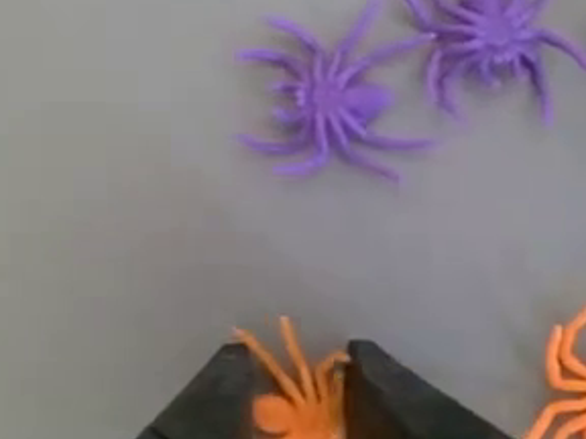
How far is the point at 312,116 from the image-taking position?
11.8 cm

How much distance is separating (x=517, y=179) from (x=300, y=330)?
0.047 metres

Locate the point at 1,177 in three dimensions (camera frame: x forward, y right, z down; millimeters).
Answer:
(113, -52, -7)

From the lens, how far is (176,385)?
11.4cm

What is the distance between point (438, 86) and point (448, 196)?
19 mm

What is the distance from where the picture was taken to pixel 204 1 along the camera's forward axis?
0.117 m

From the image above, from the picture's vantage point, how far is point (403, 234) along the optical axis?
0.389ft

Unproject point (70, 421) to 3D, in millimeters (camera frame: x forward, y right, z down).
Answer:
(112, -40, 36)

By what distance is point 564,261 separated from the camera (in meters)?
0.121

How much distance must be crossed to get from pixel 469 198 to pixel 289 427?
0.168 ft

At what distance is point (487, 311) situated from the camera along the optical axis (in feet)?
0.391

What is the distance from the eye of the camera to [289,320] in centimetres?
11.6

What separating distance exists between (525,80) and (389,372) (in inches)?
2.41

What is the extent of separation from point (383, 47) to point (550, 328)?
0.058 meters

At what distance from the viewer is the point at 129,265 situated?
114 millimetres

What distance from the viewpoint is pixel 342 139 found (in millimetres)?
118

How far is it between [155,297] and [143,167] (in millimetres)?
23

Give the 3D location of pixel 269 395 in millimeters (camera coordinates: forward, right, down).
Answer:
(112, -4, 31)
